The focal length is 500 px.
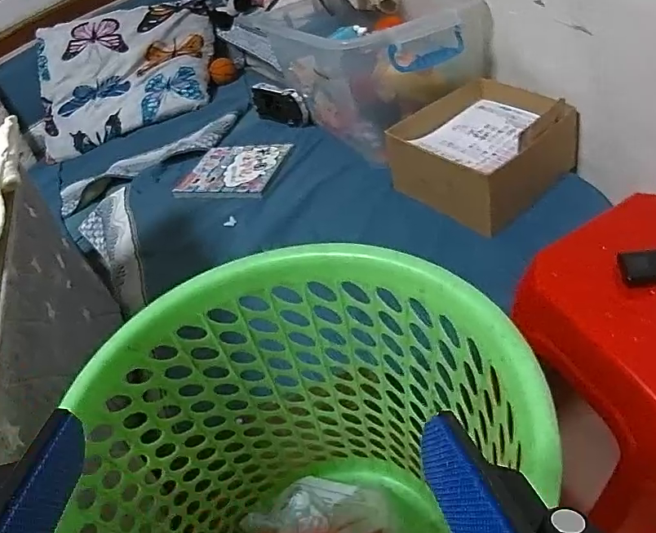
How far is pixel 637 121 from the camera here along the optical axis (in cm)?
61.4

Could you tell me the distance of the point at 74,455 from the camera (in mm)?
98

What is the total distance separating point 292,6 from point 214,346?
0.963 metres

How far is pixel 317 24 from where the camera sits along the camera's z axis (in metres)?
1.048

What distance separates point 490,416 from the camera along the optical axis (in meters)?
0.264

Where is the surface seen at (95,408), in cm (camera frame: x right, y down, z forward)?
(-13.9, 8.6, 27.2)

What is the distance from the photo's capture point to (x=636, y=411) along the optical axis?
387 millimetres

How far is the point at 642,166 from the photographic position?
0.640m

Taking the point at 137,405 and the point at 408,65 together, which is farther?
the point at 408,65

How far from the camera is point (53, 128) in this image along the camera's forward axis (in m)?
1.394

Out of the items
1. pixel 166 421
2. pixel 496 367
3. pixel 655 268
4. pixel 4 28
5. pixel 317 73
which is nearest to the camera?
pixel 496 367

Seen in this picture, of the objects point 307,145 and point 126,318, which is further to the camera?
point 307,145

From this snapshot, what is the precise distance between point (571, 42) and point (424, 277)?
612mm

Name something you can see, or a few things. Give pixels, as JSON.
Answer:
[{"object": "clear wrapper", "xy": [313, 503]}]

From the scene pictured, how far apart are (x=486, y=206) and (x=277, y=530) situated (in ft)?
1.612

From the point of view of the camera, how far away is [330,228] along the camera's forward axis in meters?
0.784

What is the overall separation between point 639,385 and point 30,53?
1.798m

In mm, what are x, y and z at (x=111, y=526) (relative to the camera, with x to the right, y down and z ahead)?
(-122, 153, 245)
